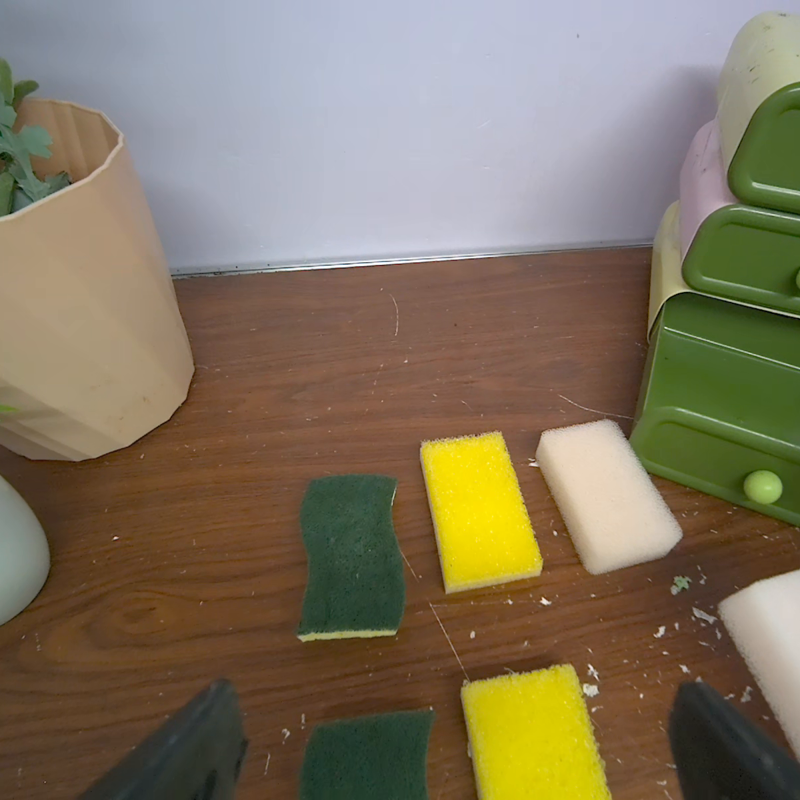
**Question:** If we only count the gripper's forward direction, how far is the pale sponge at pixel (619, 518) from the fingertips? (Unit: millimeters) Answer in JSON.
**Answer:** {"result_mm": 208}

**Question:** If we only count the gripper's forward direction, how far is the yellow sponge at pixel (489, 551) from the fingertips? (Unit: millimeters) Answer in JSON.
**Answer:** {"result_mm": 185}

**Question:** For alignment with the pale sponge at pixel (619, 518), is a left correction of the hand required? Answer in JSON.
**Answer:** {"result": false}

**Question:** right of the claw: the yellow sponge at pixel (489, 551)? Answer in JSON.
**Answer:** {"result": true}

